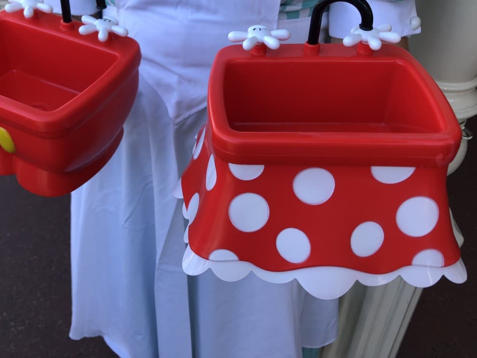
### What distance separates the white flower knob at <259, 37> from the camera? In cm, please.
62.8 cm

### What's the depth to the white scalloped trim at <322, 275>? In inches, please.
23.8 in

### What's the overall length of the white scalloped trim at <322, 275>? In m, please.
0.211 m

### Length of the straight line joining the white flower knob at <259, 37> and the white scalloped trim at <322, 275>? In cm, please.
18.7 cm

